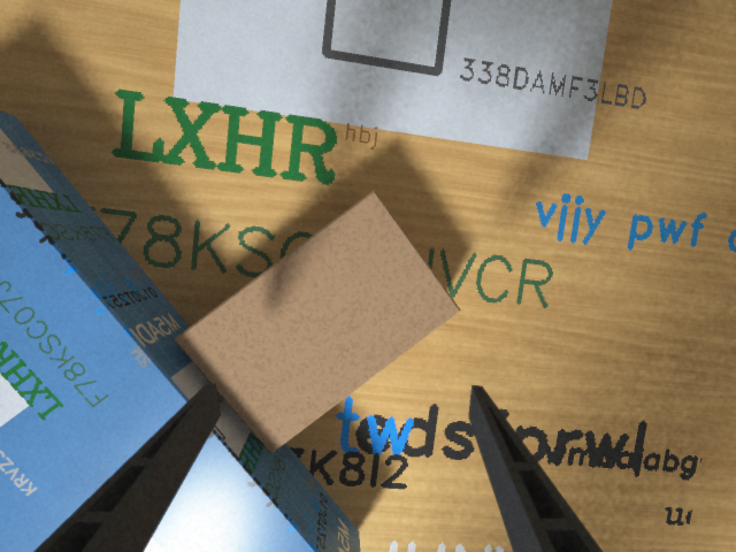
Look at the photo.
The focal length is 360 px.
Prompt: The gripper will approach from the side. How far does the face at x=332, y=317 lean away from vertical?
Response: 90 degrees

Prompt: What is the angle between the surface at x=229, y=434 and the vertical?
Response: 0 degrees

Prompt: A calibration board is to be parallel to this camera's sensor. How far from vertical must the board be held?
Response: 83 degrees

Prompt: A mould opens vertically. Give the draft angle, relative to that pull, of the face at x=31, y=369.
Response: 90 degrees

